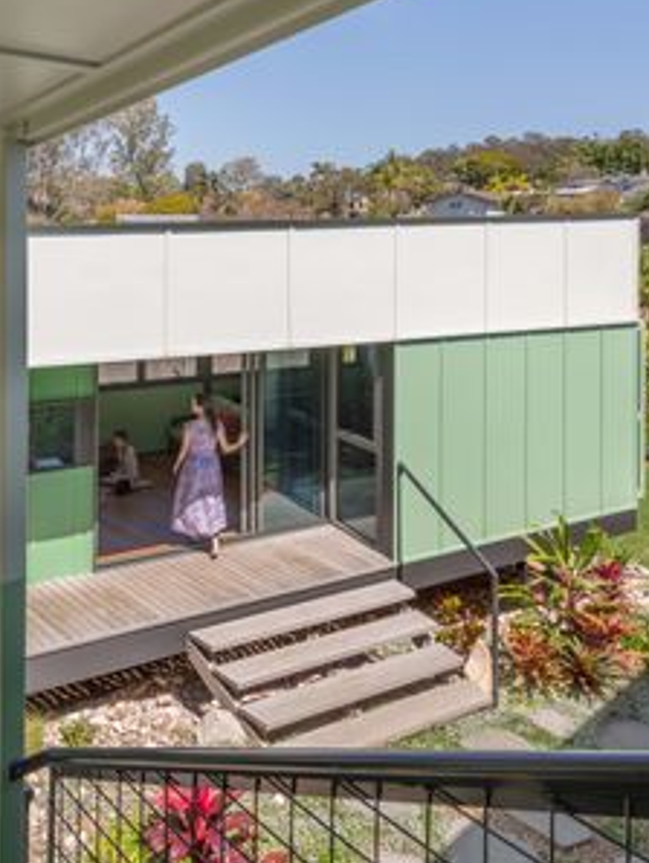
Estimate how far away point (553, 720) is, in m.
6.031
